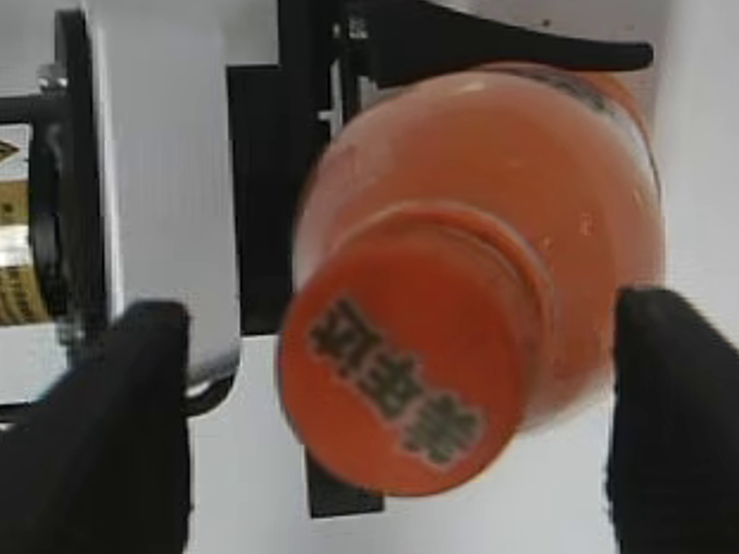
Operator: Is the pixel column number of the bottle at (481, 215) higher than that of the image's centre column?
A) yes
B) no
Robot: A)
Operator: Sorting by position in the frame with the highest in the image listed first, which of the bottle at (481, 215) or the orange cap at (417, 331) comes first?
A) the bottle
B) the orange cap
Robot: A)
